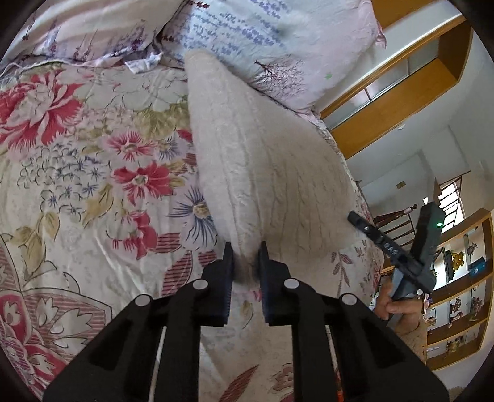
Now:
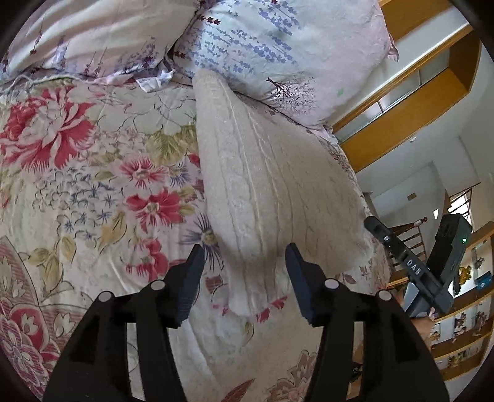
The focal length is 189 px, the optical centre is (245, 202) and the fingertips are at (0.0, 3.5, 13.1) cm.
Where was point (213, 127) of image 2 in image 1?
[207, 98]
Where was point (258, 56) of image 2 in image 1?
[247, 39]
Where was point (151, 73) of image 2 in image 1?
[140, 56]
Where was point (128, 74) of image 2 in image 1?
[117, 56]
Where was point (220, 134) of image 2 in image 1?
[215, 104]
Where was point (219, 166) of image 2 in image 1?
[213, 134]
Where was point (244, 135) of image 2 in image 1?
[239, 104]
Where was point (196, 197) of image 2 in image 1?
[186, 170]
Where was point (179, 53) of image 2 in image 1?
[168, 36]
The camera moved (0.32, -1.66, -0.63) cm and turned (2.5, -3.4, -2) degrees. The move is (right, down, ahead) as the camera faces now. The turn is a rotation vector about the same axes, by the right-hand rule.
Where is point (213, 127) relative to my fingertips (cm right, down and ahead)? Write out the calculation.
In image 1: (207, 98)
Lens distortion: too large to triangulate
Estimated depth ≈ 15.7 cm
Right of the camera ≈ -2.9 cm
Down from the camera ≈ -6.6 cm
Offset = (right, down, depth) - fingertips = (-2.9, -6.6, 15.7) - (0.0, 3.5, 13.1) = (-2.9, -10.1, 2.6) cm
Between the fingers? no
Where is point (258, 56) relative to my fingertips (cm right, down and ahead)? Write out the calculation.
In image 1: (247, 39)
Lens distortion: too large to triangulate
Estimated depth ≈ 21.6 cm
Right of the camera ≈ 1.9 cm
Down from the camera ≈ -21.3 cm
Offset = (right, down, depth) - fingertips = (1.9, -21.3, 21.6) - (0.0, 3.5, 13.1) = (1.9, -24.8, 8.5) cm
Between the fingers? no
